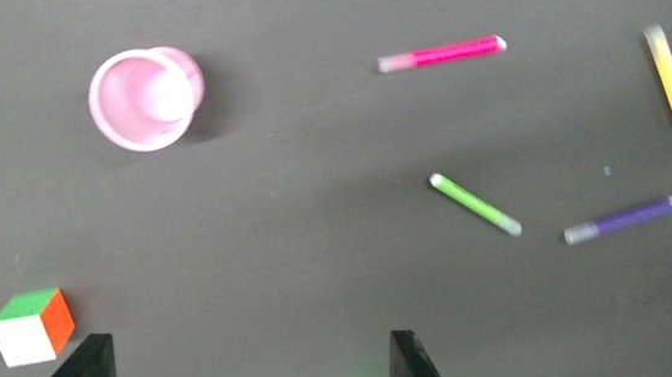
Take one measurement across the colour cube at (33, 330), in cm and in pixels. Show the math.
Physical size ≈ 8.7 cm
Endpoints: (22, 295), (44, 361)
Size in pixels = sqrt((44 - 22)^2 + (361 - 295)^2) = 70 px
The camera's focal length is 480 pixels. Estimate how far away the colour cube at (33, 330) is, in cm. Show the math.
Distance from the camera = focal length * physical size / size in pixels = 480 * 8.7 / 70 = 59.7 cm
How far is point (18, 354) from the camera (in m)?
0.554
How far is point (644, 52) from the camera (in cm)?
52.1
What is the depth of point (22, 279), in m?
0.588
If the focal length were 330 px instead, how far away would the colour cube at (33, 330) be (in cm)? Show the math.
Distance from the camera = focal length * physical size / size in pixels = 330 * 8.7 / 70 = 41.0 cm
